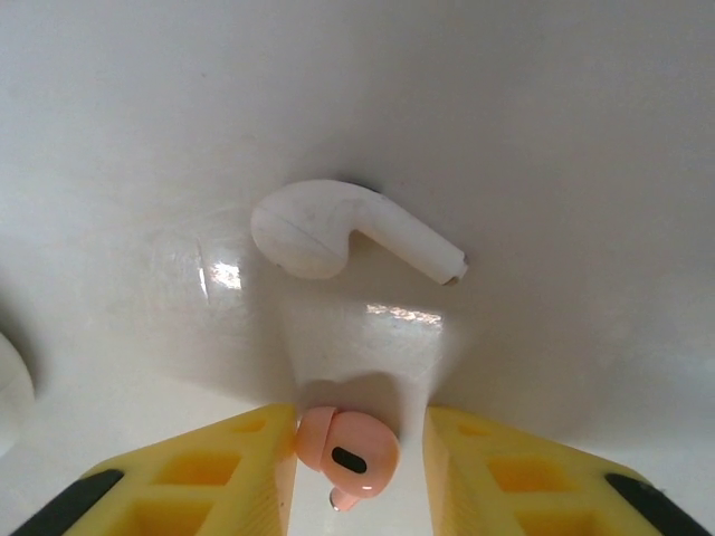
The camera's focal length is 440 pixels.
Question: Would you say the pink earbud @ (349, 446) or the white earbud @ (304, 222) is farther from the camera?
Answer: The pink earbud is the more distant one.

Question: Grasp planning: width of the pink earbud @ (349, 446)? In centimetres, please.
Answer: 1.6 cm, roughly.

Question: how far is the pink earbud @ (349, 446) from the white earbud @ (304, 222) in real life
In centimetres, please.
Answer: Straight line: 4.6 cm.

